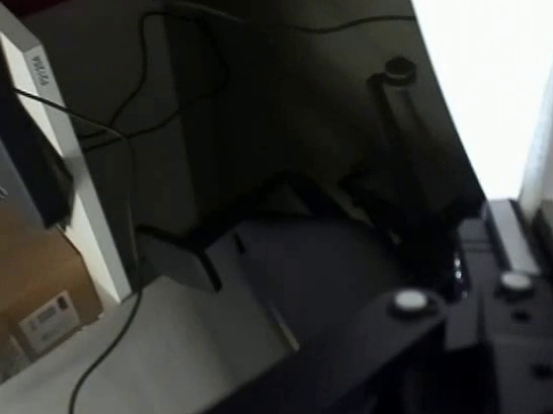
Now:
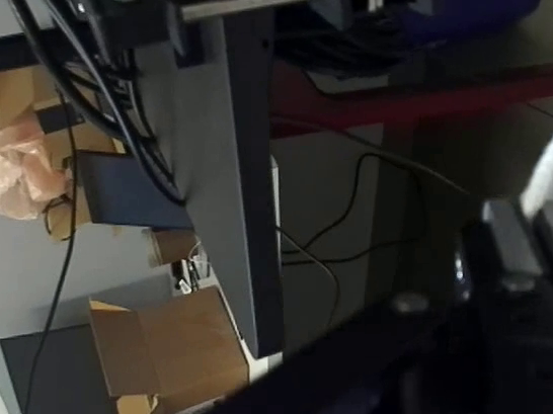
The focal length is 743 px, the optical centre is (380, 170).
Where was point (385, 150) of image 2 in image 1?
[165, 0]
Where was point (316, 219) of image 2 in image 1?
[114, 94]
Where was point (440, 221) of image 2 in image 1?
[243, 65]
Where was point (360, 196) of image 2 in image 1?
[154, 60]
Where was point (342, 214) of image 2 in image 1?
[141, 82]
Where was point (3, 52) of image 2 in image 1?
out of view
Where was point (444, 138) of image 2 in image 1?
out of view
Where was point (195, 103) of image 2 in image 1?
out of view
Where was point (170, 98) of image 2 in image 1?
out of view
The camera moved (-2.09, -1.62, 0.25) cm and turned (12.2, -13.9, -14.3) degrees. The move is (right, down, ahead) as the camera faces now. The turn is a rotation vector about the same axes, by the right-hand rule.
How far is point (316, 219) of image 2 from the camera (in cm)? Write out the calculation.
In image 1: (114, 94)
Lens distortion: small
Corrected for the turn = (114, 94) rotated by (-12.2, 13.9, 14.3) degrees = (310, 214)
Shift in x = 310 - 316 = -6 px, too small to triangulate
Depth ≈ 261.9 cm
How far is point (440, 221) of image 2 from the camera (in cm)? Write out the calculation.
In image 1: (243, 65)
Lens distortion: small
Corrected for the turn = (243, 65) rotated by (-12.2, 13.9, 14.3) degrees = (434, 216)
Shift in x = 434 - 440 = -6 px, too small to triangulate
Depth ≈ 242.9 cm
